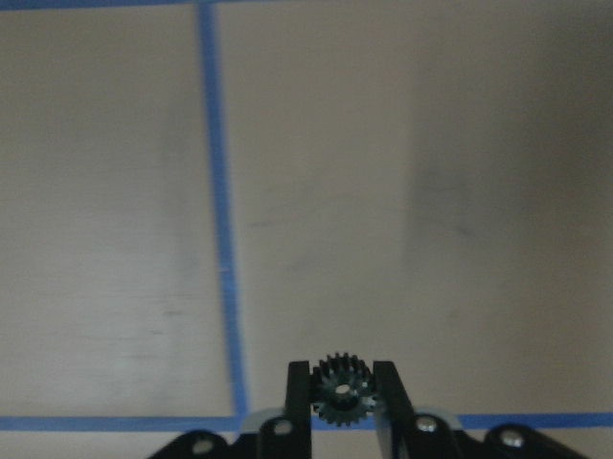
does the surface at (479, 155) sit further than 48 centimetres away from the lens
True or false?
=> False.
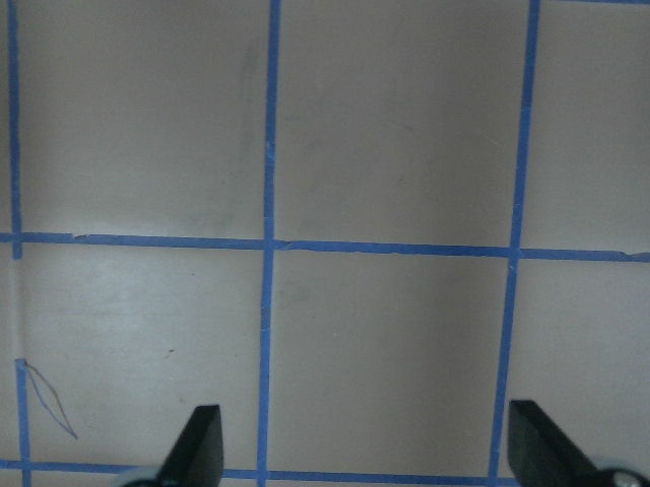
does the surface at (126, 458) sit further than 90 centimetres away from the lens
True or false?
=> False.
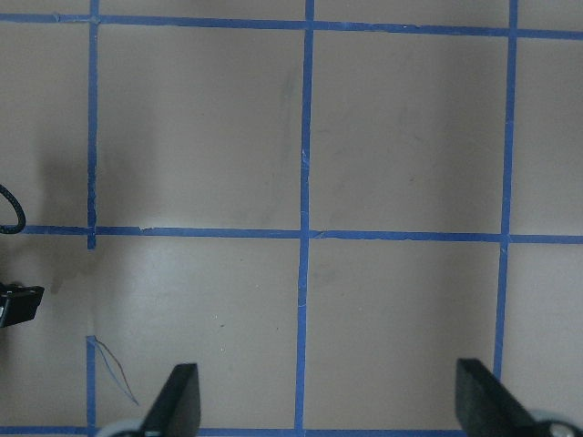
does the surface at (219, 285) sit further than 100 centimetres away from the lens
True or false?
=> False.
